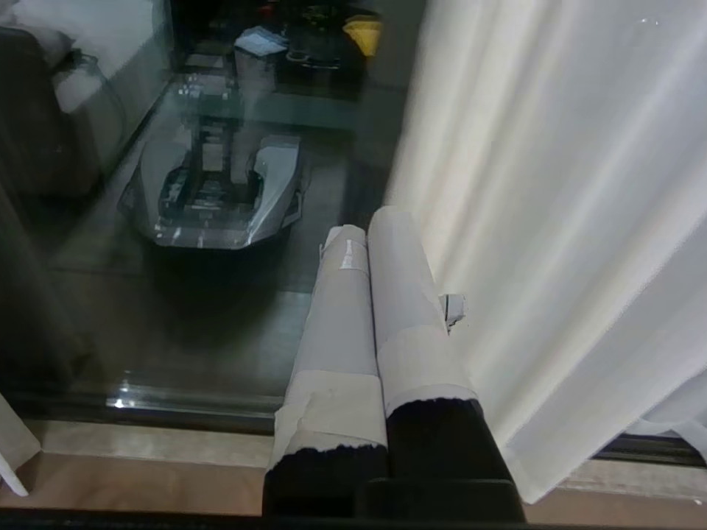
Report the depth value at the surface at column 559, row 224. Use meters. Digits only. 0.554
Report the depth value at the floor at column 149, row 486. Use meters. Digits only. 1.000
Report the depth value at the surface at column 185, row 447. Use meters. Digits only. 1.070
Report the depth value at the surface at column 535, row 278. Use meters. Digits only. 0.619
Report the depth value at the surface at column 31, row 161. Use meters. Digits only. 0.699
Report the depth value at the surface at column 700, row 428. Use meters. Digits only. 1.121
